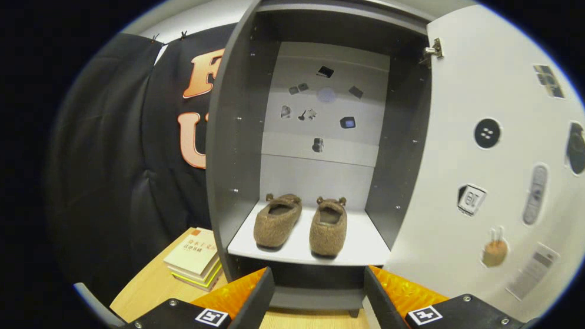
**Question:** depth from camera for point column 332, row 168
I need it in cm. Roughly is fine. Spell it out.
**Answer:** sixty centimetres

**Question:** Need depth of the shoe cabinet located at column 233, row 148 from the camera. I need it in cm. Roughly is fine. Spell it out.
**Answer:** thirty-eight centimetres

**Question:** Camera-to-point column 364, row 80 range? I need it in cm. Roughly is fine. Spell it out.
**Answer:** fifty-four centimetres

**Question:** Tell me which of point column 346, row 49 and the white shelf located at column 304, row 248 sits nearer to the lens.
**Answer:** the white shelf located at column 304, row 248

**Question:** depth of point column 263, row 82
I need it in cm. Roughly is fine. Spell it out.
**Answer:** fifty centimetres

